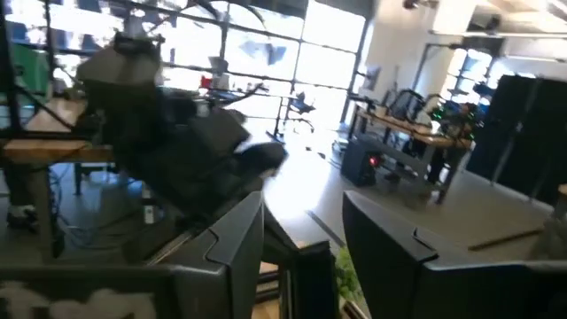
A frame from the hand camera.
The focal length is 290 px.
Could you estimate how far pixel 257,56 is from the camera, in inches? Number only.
190
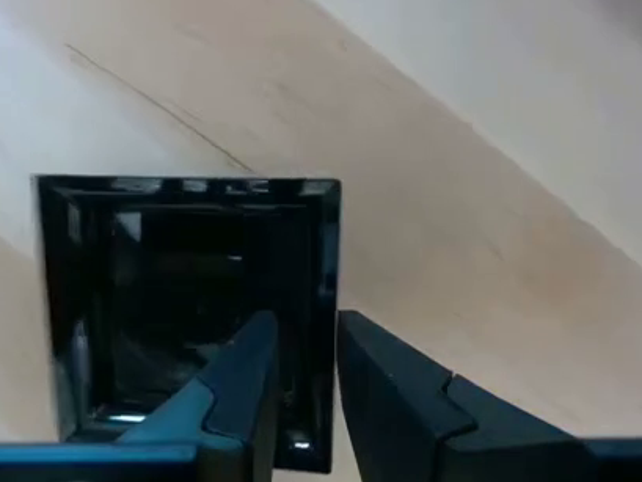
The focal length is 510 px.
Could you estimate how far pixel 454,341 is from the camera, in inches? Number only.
5
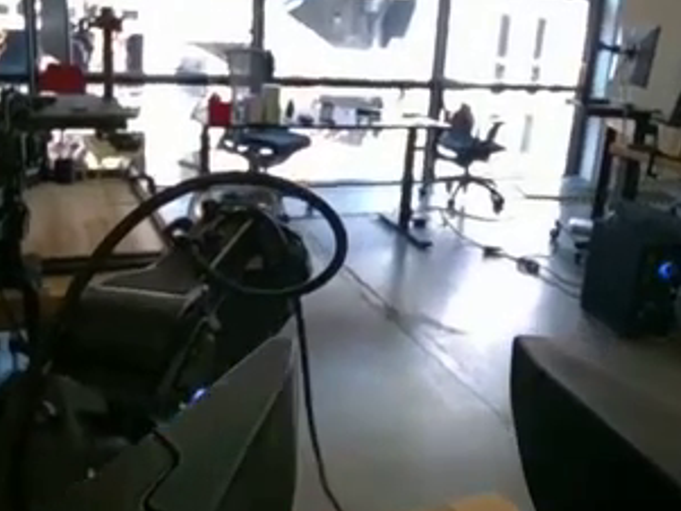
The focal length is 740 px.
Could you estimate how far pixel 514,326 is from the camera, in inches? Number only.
144
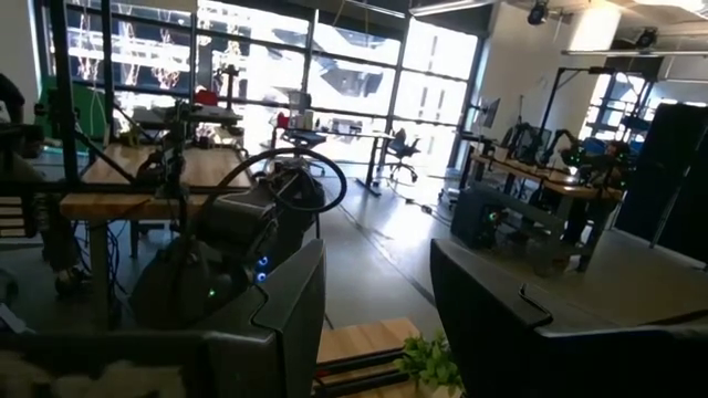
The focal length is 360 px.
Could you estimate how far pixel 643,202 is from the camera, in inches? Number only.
175
